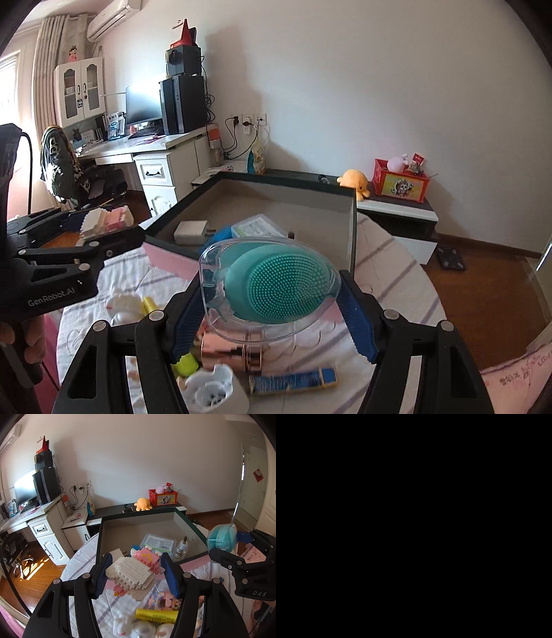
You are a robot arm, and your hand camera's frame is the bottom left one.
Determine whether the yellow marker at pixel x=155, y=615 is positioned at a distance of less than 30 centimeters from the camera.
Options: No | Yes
Yes
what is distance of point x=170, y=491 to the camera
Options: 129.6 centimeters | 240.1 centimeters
129.6 centimeters
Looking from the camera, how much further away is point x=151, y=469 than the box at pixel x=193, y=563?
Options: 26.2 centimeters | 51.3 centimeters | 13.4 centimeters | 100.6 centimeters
100.6 centimeters
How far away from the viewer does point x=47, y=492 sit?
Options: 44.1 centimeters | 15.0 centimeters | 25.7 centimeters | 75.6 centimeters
75.6 centimeters
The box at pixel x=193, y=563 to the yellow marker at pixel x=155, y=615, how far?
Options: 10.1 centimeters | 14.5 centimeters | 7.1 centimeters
14.5 centimeters
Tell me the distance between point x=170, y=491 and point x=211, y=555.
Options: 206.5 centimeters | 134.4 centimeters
134.4 centimeters
